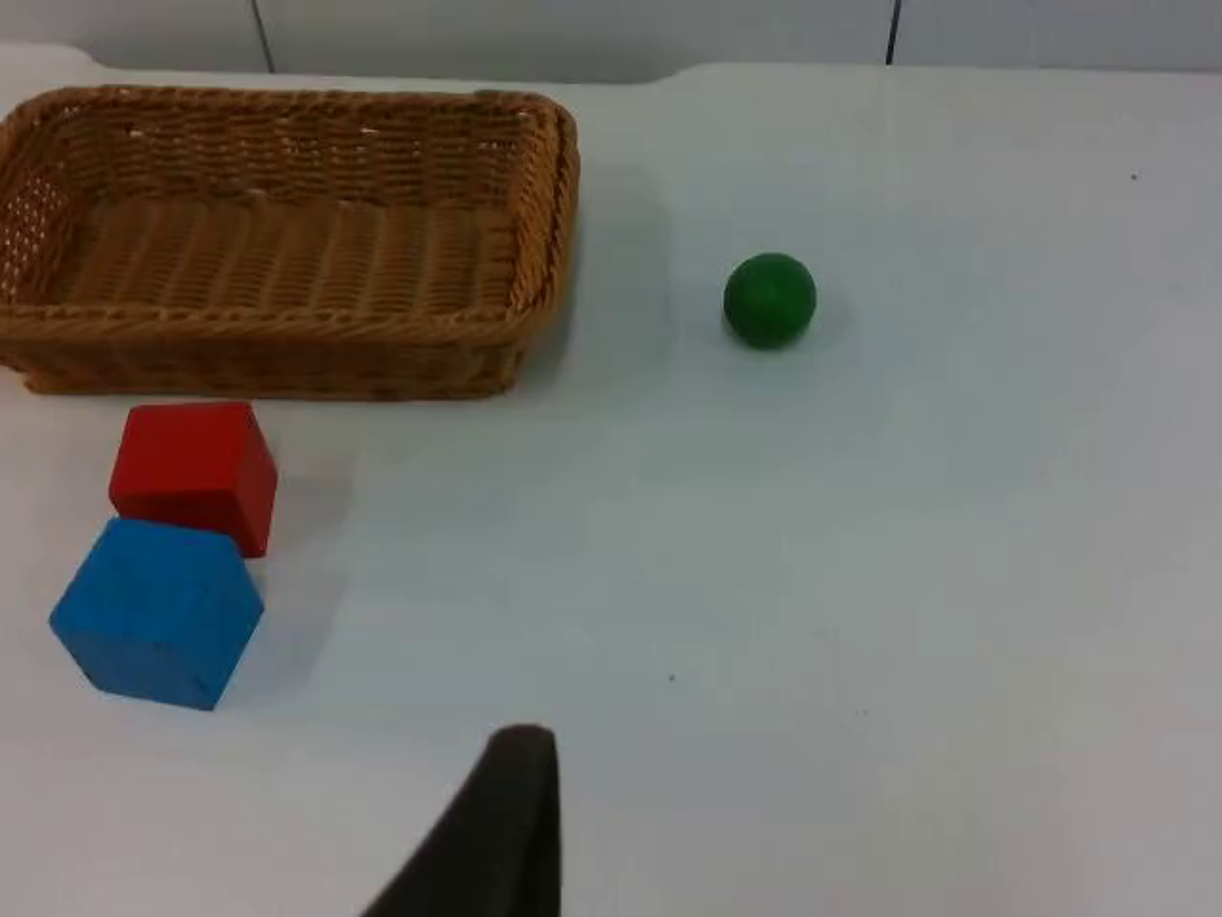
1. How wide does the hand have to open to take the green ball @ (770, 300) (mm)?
44 mm
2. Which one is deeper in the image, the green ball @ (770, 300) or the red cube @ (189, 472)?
The green ball
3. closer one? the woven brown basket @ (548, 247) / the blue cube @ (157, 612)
The blue cube
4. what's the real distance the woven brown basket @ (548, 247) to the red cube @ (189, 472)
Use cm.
18.3 cm
